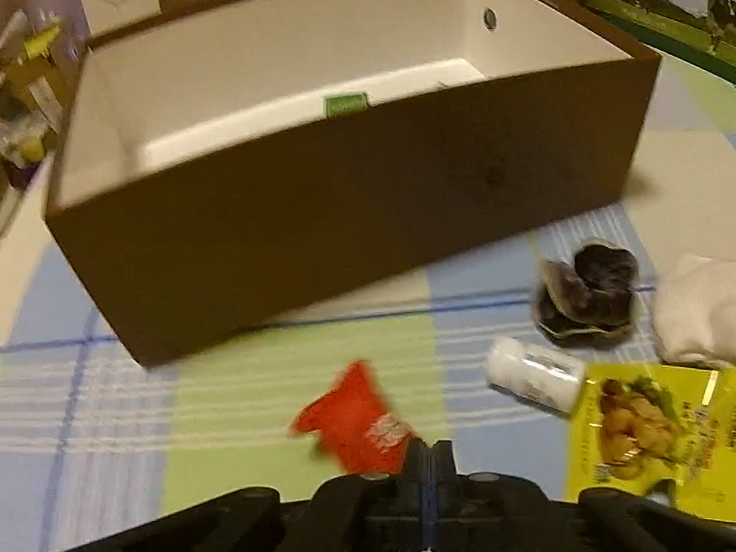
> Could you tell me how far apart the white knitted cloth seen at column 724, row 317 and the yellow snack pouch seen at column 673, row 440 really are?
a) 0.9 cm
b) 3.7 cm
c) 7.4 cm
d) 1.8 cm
c
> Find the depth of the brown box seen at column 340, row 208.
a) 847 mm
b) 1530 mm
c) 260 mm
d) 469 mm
c
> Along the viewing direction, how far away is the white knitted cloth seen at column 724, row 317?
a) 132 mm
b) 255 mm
b
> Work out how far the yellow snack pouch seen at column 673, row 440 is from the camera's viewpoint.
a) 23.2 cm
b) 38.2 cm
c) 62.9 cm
a
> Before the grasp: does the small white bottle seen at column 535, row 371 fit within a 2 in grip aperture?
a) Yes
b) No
a
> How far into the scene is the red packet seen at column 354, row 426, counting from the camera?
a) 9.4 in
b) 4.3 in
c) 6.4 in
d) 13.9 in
a
